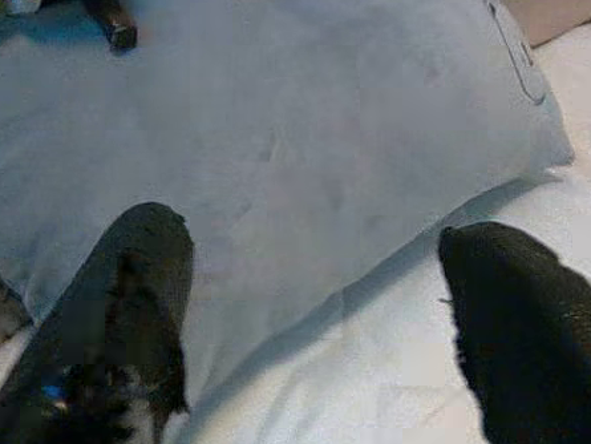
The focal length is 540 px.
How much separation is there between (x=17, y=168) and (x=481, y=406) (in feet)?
0.762

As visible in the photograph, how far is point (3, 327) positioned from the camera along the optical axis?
0.340 meters

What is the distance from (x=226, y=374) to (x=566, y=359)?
0.859 ft

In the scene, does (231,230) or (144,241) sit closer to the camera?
(144,241)

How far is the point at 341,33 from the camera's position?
0.304m

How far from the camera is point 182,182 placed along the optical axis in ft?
0.856

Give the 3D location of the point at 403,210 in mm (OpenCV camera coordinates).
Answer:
(67, -7, 339)

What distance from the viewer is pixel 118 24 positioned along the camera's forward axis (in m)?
0.252

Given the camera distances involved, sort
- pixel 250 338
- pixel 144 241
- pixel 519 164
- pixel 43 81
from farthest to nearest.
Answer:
pixel 519 164, pixel 250 338, pixel 43 81, pixel 144 241

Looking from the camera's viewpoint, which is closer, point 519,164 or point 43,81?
point 43,81

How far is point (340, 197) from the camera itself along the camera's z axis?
1.013 ft

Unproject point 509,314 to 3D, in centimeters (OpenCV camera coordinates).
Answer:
(3.1, 1.3, 8.0)

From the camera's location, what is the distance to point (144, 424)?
0.230 ft

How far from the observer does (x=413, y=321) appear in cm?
34.9

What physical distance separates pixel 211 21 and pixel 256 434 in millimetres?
219

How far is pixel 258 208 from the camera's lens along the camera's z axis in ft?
0.912

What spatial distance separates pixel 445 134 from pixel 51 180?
231mm

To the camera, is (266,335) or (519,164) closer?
(266,335)

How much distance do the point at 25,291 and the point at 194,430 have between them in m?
0.115

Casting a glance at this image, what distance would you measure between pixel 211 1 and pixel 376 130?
11.7cm

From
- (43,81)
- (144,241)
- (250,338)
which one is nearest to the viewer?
(144,241)

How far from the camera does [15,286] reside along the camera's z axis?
26.2 centimetres

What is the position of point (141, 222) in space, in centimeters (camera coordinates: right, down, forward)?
(-2.6, 0.0, 9.0)
